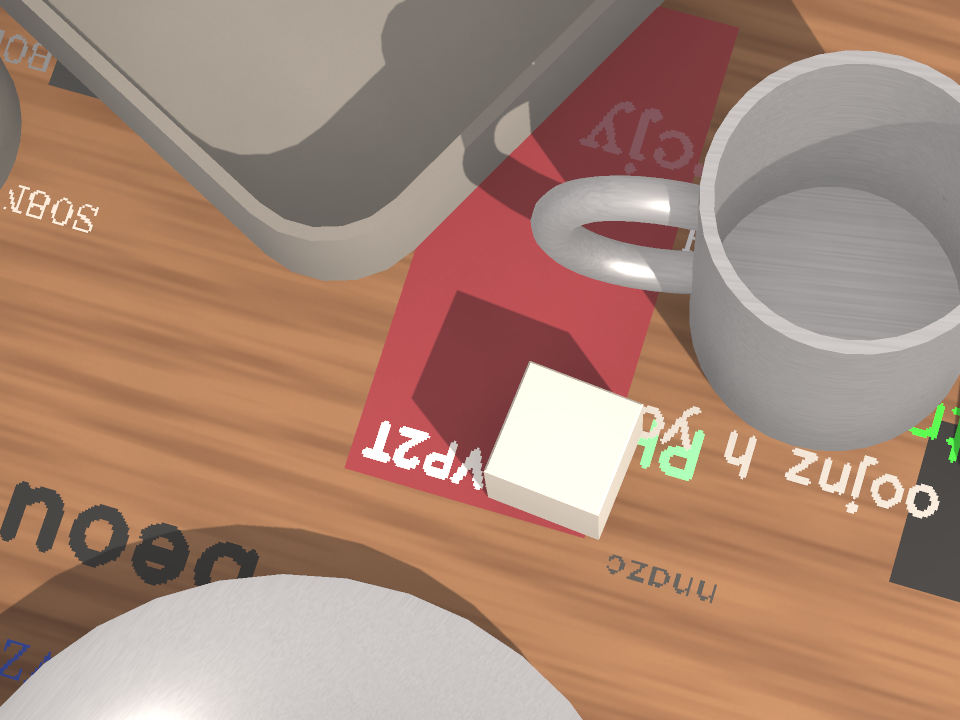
The estimated depth of the block at (x=564, y=450) from the camera is 678 mm.
The scene depth at the mug at (x=810, y=243) is 713 mm.
Pixel (x=158, y=701) and pixel (x=211, y=692) are 12 mm apart.
Looking through the camera, pixel (x=213, y=156) is about 726 mm away.
The mug at (x=810, y=243) and the block at (x=564, y=450) sit about 84 mm from each other.
Along the camera's viewing axis, pixel (x=300, y=37) is 733 mm out.
Pixel (x=210, y=190) lies at a distance from pixel (x=669, y=505) of about 131 mm.
Measured from the camera, pixel (x=517, y=121) is 710 mm away.
